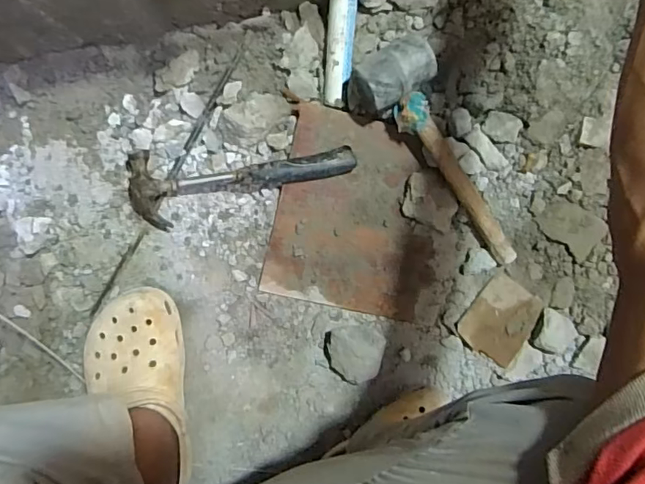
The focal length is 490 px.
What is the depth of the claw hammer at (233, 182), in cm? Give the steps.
Opposite edges: (126, 167), (356, 163)
Real span across the view ≈ 27.9 cm
Apparent span = √((356 − 126)² + (167 − 163)²) = 230 px
Depth = focal length × real span ÷ apparent span = 490 × 27.9 ÷ 230 = 59.4 cm
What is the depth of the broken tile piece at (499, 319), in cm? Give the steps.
Opposite edges: (522, 285), (475, 351)
Real span across the view ≈ 10.5 cm
Apparent span = √((522 − 475)² + (351 − 285)²) = 81 px
Depth = focal length × real span ÷ apparent span = 490 × 10.5 ÷ 81 = 63.5 cm
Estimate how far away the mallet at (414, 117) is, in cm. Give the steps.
Opposite edges: (405, 35), (499, 263)
Real span across the view ≈ 29.6 cm
Apparent span = √((499 − 405)² + (263 − 35)²) = 247 px
Depth = focal length × real span ÷ apparent span = 490 × 29.6 ÷ 247 = 58.7 cm
